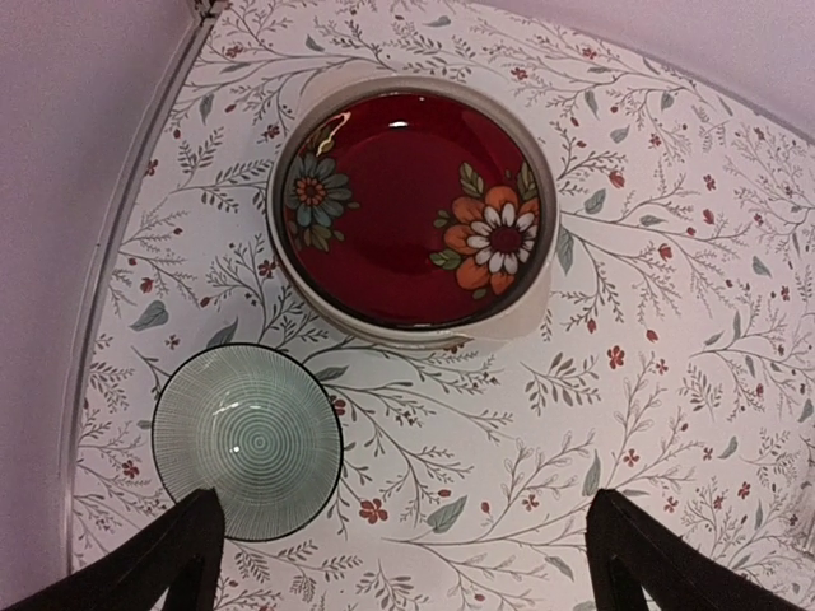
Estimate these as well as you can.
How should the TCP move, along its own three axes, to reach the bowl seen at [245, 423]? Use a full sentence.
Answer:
In the end effector's own frame, reaching the bowl seen at [245, 423] takes a move of 102mm to the left, 96mm down and 137mm forward.
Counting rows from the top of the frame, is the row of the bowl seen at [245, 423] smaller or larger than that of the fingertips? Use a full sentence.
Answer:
The row number is smaller for the bowl seen at [245, 423].
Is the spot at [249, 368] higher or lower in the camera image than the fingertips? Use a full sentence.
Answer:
In the camera image, the spot at [249, 368] appears higher than the fingertips.
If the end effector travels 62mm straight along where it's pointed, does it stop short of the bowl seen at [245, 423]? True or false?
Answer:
True.
